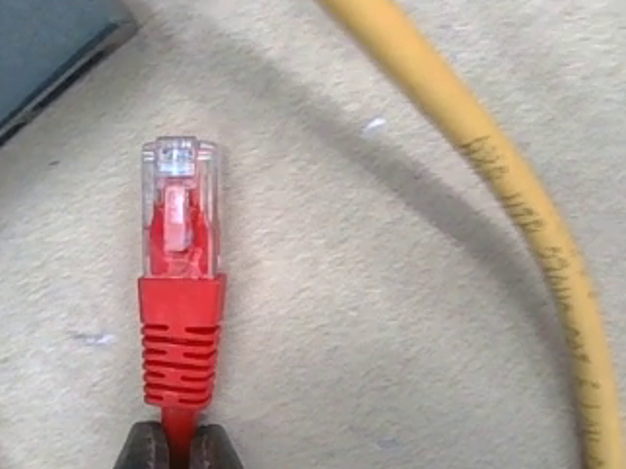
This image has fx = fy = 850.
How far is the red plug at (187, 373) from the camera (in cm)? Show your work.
Real size ≈ 1.2 cm
Edges: (144, 373), (214, 373)
Size in the image = 214 − 144 = 70 px
Depth = focal length × real size / size in the image = 850 × 1.2 / 70 = 14.6 cm
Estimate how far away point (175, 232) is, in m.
0.13
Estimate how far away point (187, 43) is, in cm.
13.2
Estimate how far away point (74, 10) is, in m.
0.11
